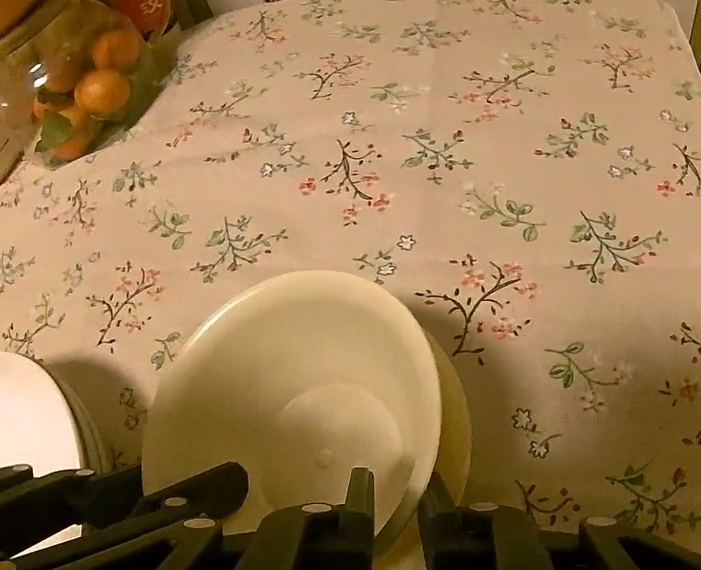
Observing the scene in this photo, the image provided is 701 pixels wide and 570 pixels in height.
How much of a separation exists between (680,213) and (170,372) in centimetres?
25.6

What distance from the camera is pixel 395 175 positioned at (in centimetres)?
30.2

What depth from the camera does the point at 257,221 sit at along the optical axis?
1.006 ft

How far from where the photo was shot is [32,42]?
0.318m

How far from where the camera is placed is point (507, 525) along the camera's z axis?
83 mm

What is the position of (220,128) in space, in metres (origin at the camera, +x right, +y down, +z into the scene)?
(-0.089, -0.108, 0.354)

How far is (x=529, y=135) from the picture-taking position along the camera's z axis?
299 millimetres

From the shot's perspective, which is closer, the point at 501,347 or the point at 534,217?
the point at 501,347

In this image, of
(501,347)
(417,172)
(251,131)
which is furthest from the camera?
(251,131)

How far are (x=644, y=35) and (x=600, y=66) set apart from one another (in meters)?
0.065

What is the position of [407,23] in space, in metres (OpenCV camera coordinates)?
(0.040, -0.204, 0.384)

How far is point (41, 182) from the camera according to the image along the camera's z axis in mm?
374

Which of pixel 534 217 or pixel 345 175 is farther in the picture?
pixel 345 175

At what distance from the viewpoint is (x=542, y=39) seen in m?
0.348

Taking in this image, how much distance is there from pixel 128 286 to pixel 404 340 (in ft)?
0.698

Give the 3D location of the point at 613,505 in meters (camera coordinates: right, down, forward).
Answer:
(0.105, 0.086, 0.186)

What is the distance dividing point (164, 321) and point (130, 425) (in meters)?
0.060

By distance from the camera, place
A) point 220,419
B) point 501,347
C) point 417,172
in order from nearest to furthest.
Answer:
point 220,419 → point 501,347 → point 417,172

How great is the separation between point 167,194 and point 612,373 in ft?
0.925

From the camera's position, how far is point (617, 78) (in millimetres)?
311

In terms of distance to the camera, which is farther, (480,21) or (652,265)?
(480,21)

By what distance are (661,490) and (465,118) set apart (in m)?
0.234

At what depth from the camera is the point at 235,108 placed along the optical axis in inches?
14.68
